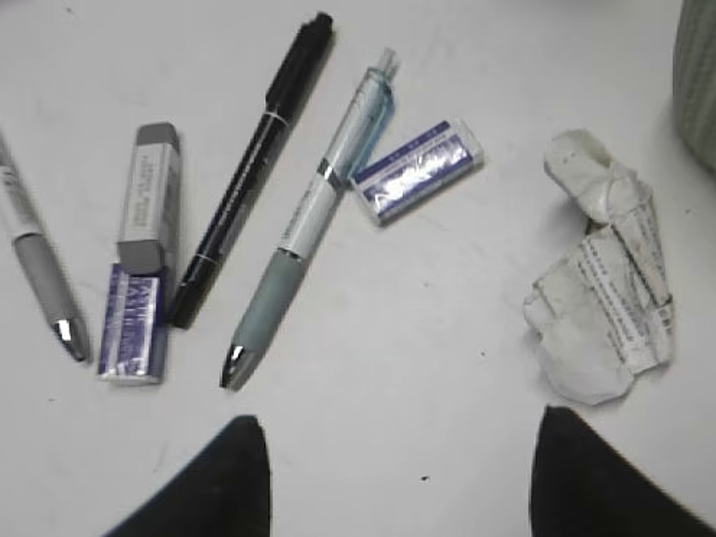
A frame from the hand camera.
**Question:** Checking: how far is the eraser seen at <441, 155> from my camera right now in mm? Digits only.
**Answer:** 265

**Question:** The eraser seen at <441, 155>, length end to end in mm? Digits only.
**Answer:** 49

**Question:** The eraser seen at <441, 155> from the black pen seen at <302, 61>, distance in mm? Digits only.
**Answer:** 68

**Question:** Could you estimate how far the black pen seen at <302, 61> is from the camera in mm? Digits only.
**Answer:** 279

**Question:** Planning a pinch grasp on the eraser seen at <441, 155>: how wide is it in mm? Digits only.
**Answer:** 21

